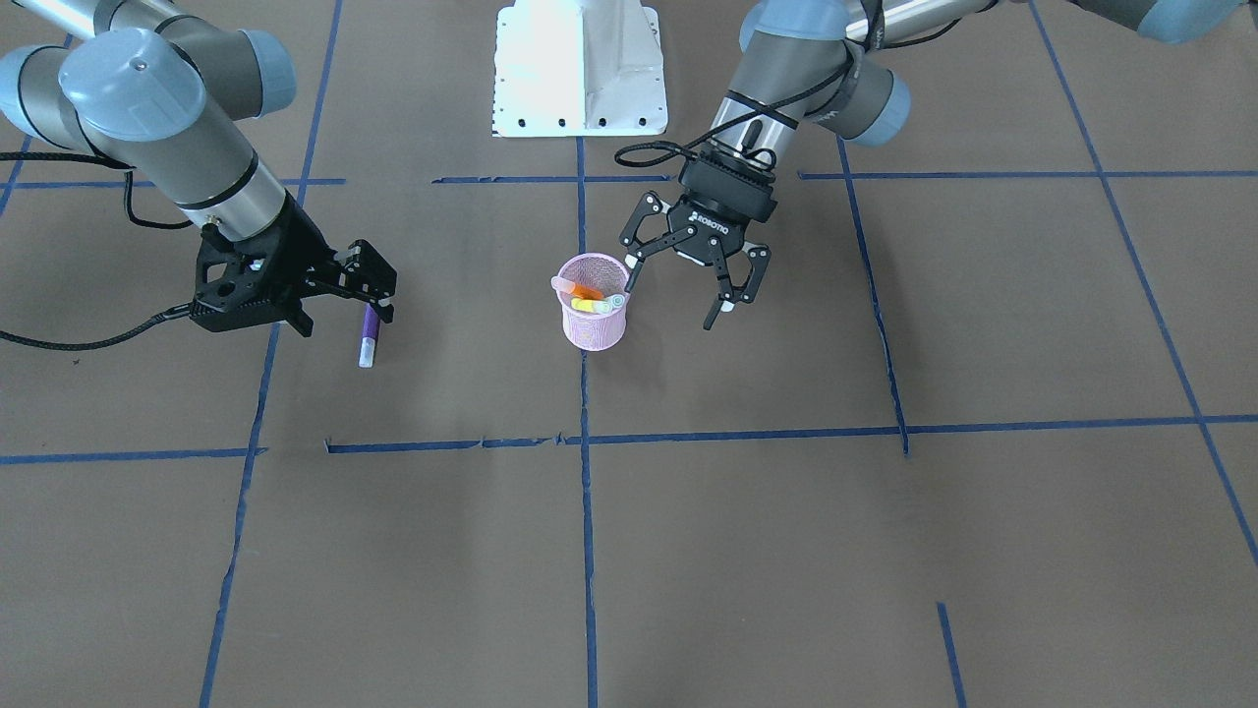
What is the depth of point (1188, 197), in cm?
103.3
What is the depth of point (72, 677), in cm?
70.7
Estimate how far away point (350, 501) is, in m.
0.792
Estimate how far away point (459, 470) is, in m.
0.813
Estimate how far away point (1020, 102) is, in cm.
109.7
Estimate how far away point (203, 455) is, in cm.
81.0
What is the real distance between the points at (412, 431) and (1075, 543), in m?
0.811
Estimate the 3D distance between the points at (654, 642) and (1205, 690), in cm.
61.2
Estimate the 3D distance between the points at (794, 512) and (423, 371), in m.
0.493
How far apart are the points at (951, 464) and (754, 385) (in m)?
0.260
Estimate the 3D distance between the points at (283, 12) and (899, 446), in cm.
115.8
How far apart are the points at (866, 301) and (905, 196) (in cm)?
20.3
